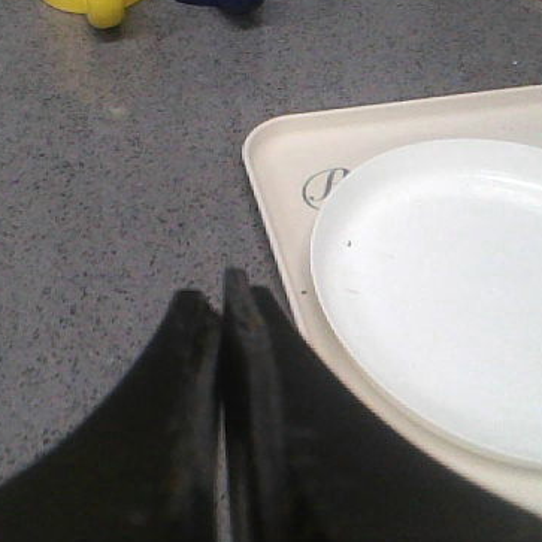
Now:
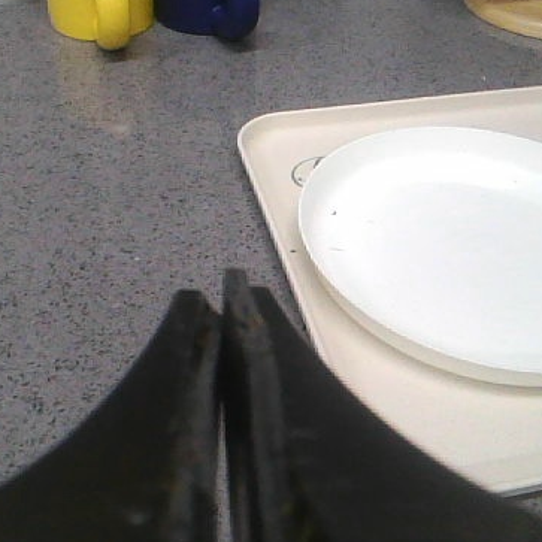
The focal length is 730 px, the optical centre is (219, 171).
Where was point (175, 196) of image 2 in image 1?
[174, 219]
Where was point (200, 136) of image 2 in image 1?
[202, 140]
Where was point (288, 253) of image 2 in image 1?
[298, 294]
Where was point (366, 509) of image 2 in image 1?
on the gripper
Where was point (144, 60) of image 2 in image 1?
[139, 39]
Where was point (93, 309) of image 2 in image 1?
[84, 369]
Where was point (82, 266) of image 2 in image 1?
[73, 310]
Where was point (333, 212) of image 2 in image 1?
[349, 243]
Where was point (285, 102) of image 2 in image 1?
[296, 94]
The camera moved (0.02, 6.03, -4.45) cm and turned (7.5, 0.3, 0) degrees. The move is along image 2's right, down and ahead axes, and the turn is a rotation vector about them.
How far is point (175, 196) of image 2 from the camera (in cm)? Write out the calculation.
Match in image 1: (174, 219)
Lens distortion: small
Without the rotation = (174, 219) rotated by (-7.5, -0.3, 0) degrees = (169, 316)
Shift in y = 316 − 196 = 120 px
Pixels from centre = 316 − 171 = 145 px
Depth = (focal length × move down − pixels from centre × move ahead) ÷ shift = (730 × 6.03 − 145 × (-4.45)) ÷ 120 = (4401.9 − (-645.25)) ÷ 120 = 5047.15 ÷ 120 = 42.1 cm
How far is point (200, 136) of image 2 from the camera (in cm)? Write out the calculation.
Match in image 1: (202, 140)
Lens distortion: small
Without the rotation = (202, 140) rotated by (-7.5, -0.3, 0) degrees = (198, 236)
Shift in y = 236 − 136 = 100 px
Pixels from centre = 236 − 171 = 65 px
Depth = (focal length × move down − pixels from centre × move ahead) ÷ shift = (730 × 6.03 − 65 × (-4.45)) ÷ 100 = (4401.9 − (-289.25)) ÷ 100 = 4691.15 ÷ 100 = 46.9 cm
